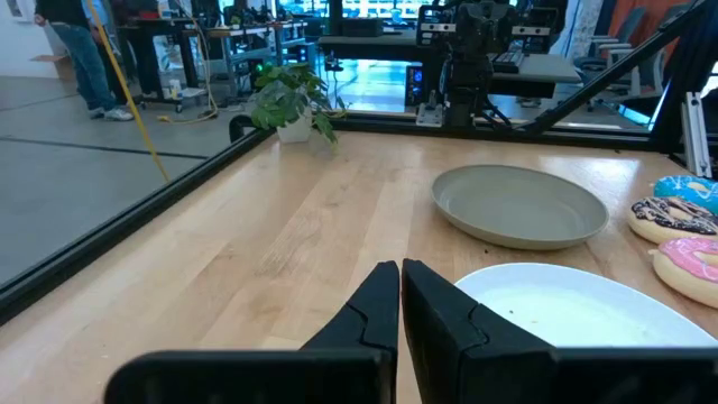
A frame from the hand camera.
**Between the spot at x=49, y=106 and the spot at x=671, y=77, what's closest to the camera?
[A] the spot at x=671, y=77 [B] the spot at x=49, y=106**
[A]

**Looking at this photo, is the spot at x=351, y=255 farther from the camera than the spot at x=158, y=125?
[A] No [B] Yes**
[A]

**Which one is closer up, the spot at x=183, y=129 or the spot at x=432, y=228?
[A] the spot at x=432, y=228 [B] the spot at x=183, y=129**
[A]

**Check whether the distance from the camera to the spot at x=167, y=313 is below 600 millimetres.
[A] No [B] Yes**
[B]

